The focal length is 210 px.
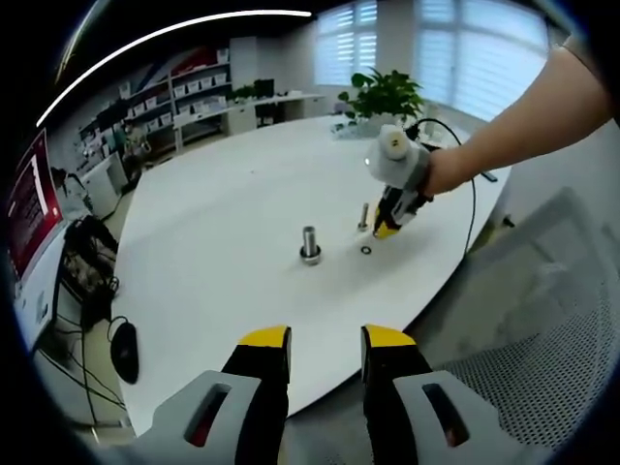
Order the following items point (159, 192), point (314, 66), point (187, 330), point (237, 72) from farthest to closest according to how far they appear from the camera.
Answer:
point (237, 72)
point (314, 66)
point (159, 192)
point (187, 330)

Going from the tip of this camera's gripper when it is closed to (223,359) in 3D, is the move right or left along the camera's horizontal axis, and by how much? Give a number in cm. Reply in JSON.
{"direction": "left", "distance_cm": 13.6}

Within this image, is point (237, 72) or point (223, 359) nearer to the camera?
point (223, 359)

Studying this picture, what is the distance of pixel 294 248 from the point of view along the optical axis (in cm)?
37.3

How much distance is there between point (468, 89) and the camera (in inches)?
56.66

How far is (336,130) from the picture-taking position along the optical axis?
2.705 feet

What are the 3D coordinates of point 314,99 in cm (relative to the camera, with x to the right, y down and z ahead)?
(-15.1, -230.4, 291.3)

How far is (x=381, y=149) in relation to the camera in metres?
0.22

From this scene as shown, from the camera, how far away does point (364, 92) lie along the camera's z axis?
81.0cm

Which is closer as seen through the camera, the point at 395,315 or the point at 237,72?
the point at 395,315

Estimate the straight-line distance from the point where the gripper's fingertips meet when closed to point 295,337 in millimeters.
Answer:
161

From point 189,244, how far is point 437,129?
1453 mm

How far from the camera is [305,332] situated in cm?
25.9

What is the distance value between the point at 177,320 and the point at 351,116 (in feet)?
3.25

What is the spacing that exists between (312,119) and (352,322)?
1.31 m

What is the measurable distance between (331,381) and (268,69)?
6032 millimetres

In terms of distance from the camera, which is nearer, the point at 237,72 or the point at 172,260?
the point at 172,260

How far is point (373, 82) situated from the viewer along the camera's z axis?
773mm

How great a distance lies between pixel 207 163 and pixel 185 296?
63.6 cm

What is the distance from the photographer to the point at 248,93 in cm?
263.3

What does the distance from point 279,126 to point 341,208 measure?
0.91 m

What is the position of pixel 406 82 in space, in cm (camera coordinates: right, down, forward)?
(39.8, -73.3, 72.1)

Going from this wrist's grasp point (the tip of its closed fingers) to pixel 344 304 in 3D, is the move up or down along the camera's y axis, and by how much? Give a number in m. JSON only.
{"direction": "down", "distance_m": 0.051}

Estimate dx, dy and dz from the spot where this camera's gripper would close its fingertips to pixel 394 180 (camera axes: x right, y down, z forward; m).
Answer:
(0.095, -0.122, 0.124)

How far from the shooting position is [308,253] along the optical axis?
33.5cm

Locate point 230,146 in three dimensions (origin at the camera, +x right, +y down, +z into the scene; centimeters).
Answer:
(-44.9, -43.0, 85.2)

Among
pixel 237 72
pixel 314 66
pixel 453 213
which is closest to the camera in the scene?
pixel 453 213
